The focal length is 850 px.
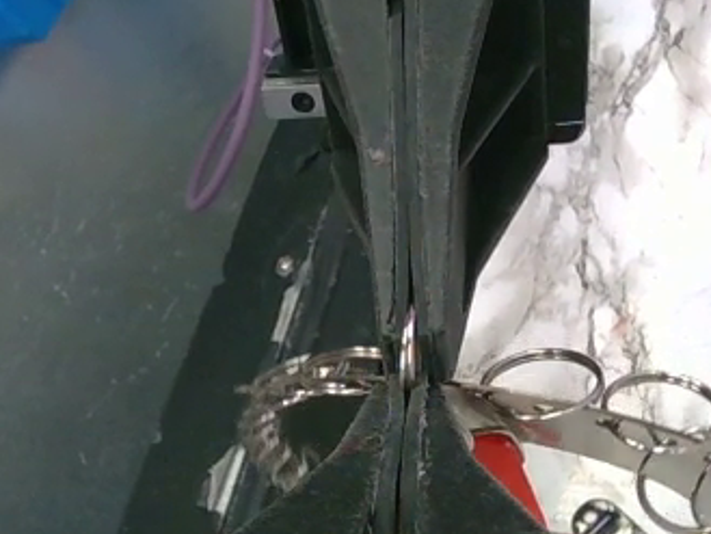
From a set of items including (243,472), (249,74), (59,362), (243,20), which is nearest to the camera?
(243,472)

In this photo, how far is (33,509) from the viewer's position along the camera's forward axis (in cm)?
48.4

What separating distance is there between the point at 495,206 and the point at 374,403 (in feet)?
0.206

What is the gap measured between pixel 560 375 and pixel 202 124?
0.340 meters

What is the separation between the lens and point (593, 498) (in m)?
0.350

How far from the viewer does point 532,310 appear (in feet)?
1.361

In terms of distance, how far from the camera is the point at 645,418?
0.358 m

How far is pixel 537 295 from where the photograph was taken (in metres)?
0.419

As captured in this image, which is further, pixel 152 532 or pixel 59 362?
pixel 59 362

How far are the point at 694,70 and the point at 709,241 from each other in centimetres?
11.6

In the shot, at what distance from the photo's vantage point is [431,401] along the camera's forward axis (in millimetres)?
136

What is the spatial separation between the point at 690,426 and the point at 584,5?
0.750 ft

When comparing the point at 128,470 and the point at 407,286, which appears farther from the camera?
the point at 128,470

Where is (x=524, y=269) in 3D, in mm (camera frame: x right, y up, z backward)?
(87, -1, -432)

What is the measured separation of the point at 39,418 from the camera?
0.522 metres

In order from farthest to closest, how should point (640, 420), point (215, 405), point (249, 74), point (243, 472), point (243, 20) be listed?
point (243, 20), point (249, 74), point (215, 405), point (243, 472), point (640, 420)

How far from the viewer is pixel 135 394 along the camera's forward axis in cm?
49.9

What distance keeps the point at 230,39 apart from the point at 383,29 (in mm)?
537

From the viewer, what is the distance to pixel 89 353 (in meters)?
0.535

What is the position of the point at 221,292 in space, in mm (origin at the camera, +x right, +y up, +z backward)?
(-78, -16, -514)

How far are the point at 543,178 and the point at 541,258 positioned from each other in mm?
52

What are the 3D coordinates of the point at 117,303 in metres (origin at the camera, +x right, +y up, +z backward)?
(-0.147, -0.023, -0.549)

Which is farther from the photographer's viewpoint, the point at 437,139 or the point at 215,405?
the point at 215,405
